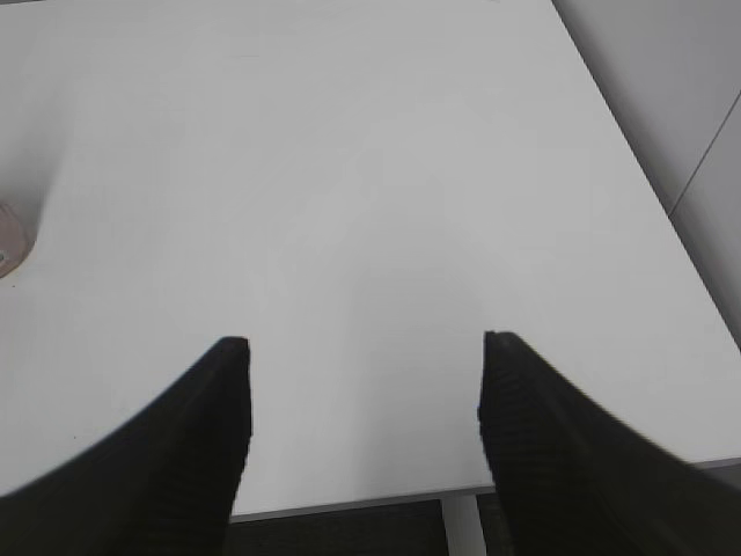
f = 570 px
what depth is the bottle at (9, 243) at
39.9 cm
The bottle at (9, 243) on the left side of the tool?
yep
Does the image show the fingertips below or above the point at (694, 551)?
above
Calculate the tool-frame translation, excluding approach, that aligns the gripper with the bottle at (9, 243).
left 24.5 cm, then down 8.4 cm
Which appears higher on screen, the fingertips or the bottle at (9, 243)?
the bottle at (9, 243)
